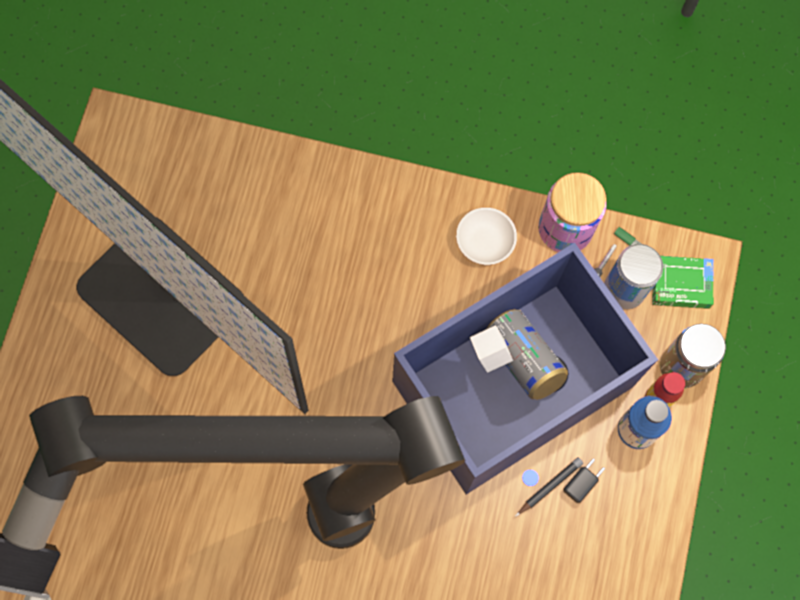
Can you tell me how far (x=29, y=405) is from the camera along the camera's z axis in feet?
6.028

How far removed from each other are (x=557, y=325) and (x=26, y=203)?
1319mm

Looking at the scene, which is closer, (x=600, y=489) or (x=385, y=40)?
(x=600, y=489)

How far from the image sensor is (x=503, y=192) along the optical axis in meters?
1.952

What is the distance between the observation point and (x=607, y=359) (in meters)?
1.874

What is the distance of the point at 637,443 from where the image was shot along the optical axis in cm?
180.1

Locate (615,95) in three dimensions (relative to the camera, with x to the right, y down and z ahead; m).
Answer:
(0.478, -0.454, 2.773)

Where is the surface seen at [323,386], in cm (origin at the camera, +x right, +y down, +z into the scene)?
(-11.4, 12.8, 185.6)

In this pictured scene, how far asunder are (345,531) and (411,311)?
386 millimetres

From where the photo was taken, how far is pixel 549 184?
8.884ft

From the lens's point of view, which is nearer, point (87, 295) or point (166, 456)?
point (166, 456)

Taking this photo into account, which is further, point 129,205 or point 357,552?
point 357,552

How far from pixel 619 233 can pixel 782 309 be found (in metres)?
0.861

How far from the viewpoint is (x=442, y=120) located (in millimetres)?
2746

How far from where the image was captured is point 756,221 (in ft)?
8.839

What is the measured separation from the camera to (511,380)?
1.862m

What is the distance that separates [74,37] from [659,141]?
1317 millimetres
